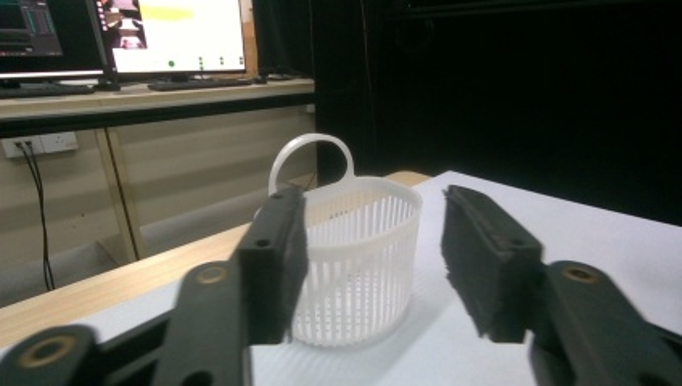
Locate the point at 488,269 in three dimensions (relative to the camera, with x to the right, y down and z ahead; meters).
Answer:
(0.031, 0.016, 0.073)

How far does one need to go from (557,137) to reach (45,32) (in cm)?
172.1

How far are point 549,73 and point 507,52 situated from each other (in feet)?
0.46

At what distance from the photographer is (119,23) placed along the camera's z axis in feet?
4.43

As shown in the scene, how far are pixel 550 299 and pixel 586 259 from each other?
386 millimetres

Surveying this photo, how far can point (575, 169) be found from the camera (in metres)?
0.94

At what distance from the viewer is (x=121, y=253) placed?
4.496ft

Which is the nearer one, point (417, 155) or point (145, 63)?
point (417, 155)

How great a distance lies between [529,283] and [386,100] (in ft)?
4.60

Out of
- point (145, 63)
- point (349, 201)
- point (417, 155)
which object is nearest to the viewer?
point (349, 201)

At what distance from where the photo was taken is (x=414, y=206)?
284 mm

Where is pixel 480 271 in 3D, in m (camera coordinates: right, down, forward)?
(0.031, 0.018, 0.078)

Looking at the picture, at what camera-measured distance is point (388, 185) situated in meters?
0.32

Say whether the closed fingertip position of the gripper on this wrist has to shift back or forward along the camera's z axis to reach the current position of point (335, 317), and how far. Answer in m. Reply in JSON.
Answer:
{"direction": "forward", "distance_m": 0.127}

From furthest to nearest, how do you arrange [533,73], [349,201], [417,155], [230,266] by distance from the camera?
[417,155] → [533,73] → [349,201] → [230,266]

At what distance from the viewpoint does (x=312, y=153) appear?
5.922 ft

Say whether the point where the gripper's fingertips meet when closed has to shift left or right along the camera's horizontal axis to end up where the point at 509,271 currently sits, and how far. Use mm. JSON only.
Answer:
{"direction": "right", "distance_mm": 23}

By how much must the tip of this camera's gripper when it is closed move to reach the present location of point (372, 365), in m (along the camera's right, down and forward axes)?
(0.012, 0.115, 0.131)

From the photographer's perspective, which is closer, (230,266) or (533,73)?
(230,266)

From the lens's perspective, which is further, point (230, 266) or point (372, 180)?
point (372, 180)

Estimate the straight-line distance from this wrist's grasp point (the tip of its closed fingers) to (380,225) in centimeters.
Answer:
21.3

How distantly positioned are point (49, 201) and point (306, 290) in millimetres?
1240

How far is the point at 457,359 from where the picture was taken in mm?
249

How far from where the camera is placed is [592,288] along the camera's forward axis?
6.0 centimetres

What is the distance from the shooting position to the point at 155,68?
4.794ft

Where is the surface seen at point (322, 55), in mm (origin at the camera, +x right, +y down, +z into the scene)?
(-61, -492, 1249)

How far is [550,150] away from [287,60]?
53.81 inches
